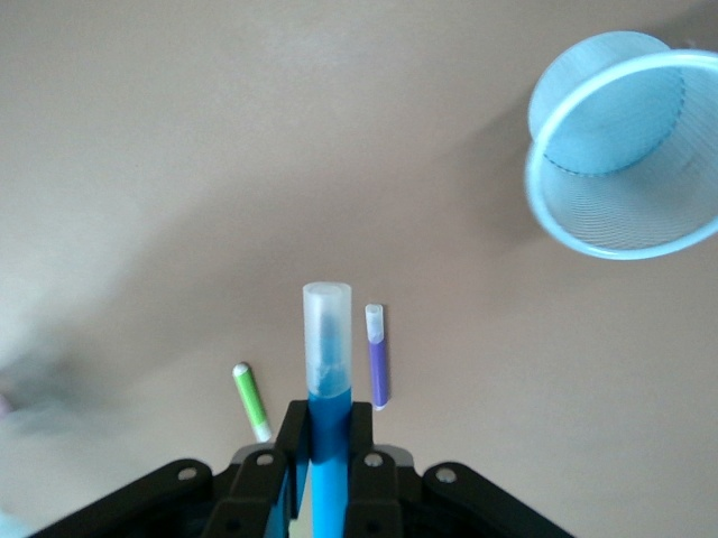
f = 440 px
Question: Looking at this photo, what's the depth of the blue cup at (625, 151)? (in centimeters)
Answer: 26.2 cm

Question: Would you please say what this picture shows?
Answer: A black gripper holds a blue marker over a plain surface, with a green marker, a purple marker and a light blue mesh container nearby.

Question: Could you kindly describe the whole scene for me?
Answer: A black two-fingered gripper at the bottom of the view is grasping a blue marker with a translucent cap. Beyond it, a green marker and a purple marker rest on a plain greyish-beige surface, and a light blue mesh container is at the upper right. Soft shadows fall across the surface, and blurry objects are partly visible at the left edge.

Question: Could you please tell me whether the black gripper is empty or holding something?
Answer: Holding a blue marker

